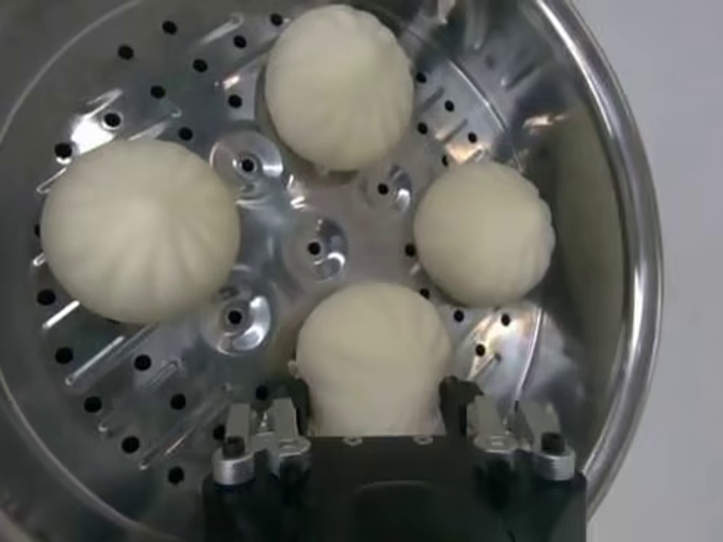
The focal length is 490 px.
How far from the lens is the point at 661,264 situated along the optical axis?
9.12 inches

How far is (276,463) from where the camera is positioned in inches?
5.71

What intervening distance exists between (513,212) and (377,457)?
14.1cm

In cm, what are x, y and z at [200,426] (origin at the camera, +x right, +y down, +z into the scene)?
(-7.1, 6.9, 21.3)

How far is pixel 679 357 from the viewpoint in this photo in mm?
375

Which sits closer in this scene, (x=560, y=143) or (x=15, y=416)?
(x=15, y=416)

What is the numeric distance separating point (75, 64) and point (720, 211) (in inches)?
17.57

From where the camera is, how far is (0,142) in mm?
195

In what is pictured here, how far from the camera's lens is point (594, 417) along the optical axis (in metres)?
0.220

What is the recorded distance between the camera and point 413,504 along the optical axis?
0.133m

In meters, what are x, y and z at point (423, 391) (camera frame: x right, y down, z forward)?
(0.029, 0.056, 0.224)

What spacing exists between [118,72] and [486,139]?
194 millimetres

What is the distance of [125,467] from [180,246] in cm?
9.6

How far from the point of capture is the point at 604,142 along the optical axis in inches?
9.80

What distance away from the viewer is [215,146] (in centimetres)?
23.4

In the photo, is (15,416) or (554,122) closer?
(15,416)

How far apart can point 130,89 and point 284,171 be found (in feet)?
0.261

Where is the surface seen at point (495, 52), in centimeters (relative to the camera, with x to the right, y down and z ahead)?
(7.1, -11.6, 25.9)

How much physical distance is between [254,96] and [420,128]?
3.71 inches

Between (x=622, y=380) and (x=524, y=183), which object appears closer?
(x=622, y=380)

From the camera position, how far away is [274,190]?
9.49 inches

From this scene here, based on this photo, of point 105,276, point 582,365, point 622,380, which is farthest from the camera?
point 582,365

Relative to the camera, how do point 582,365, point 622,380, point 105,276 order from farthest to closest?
point 582,365
point 622,380
point 105,276
